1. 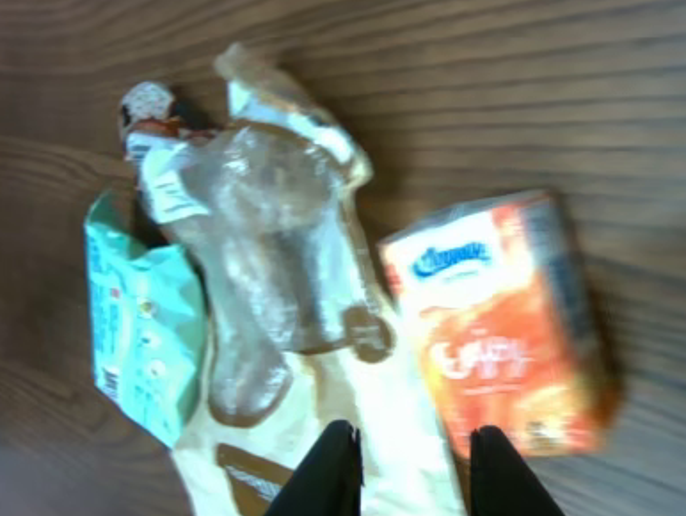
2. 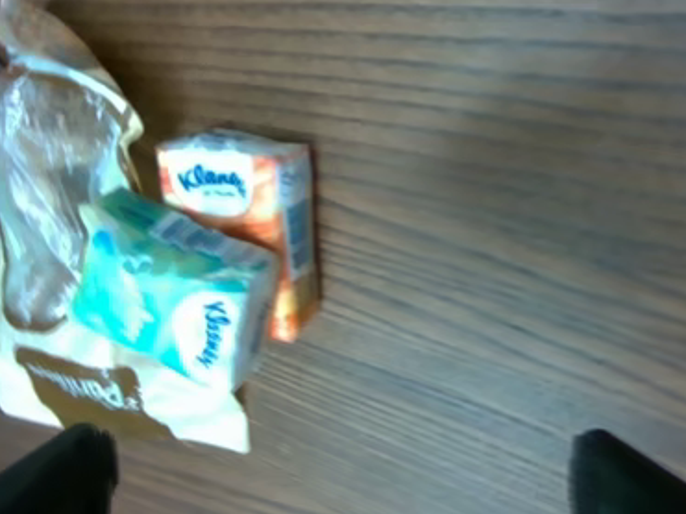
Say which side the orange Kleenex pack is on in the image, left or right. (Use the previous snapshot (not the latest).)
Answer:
right
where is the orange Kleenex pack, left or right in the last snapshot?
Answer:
left
